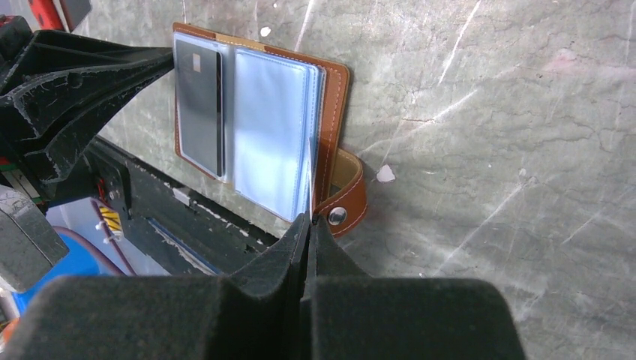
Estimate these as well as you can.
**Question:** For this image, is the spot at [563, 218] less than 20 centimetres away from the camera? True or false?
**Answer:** true

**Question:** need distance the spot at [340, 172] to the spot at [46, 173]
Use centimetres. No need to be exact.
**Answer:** 15 centimetres

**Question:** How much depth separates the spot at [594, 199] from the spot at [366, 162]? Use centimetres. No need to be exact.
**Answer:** 6 centimetres

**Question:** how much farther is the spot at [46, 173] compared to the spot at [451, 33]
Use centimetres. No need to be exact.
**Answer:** 4 centimetres

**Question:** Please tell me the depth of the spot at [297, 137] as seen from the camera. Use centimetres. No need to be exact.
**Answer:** 18 centimetres

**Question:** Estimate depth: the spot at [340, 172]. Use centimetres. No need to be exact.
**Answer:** 18 centimetres

